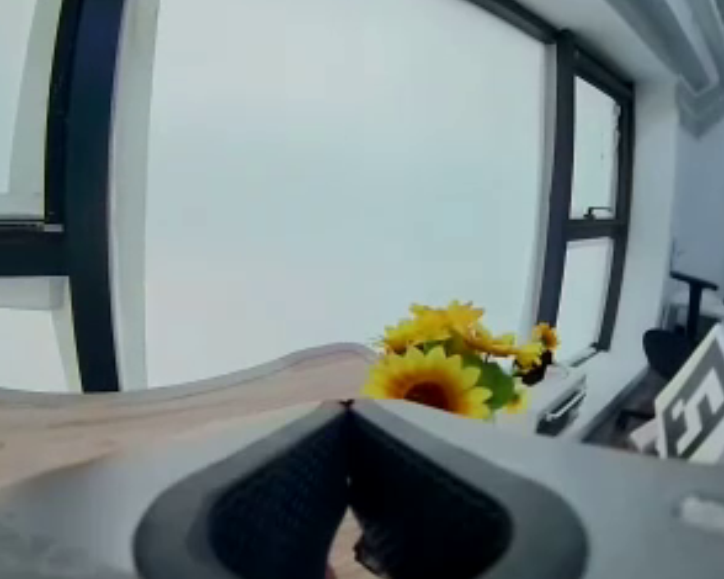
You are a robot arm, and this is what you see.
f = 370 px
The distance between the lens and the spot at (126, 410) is 0.422 metres.
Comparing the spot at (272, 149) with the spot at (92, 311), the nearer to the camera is the spot at (92, 311).
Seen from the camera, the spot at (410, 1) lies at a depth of 0.882 metres.
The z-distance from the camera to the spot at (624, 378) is 1.900 metres.
